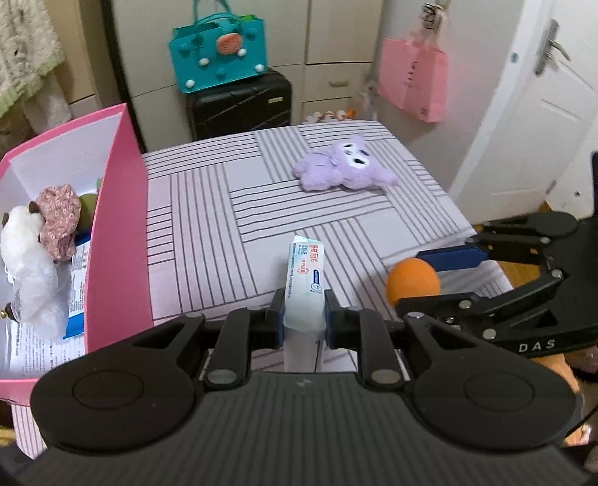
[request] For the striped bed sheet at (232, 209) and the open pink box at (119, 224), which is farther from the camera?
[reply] The striped bed sheet.
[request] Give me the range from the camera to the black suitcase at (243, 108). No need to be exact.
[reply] 33 in.
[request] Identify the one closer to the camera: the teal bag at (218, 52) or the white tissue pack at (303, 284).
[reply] The white tissue pack.
